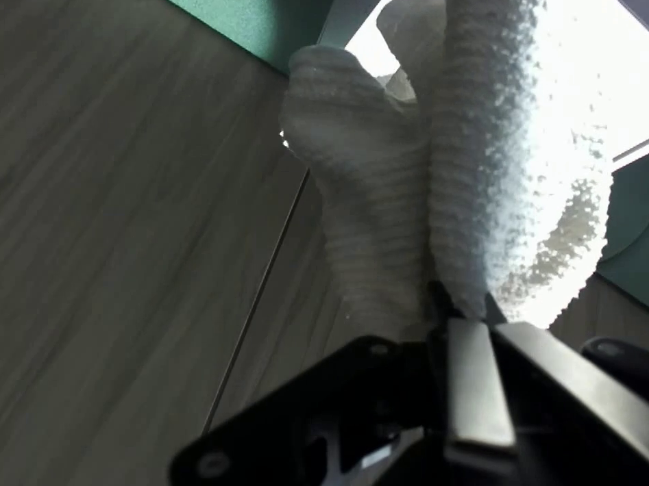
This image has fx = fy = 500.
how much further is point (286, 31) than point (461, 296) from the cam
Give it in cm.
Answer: Approx. 77.4 centimeters.
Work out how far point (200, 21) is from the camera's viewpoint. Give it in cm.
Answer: Approx. 97.3 centimeters.
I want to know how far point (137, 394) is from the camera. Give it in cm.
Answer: Approx. 75.3 centimeters.
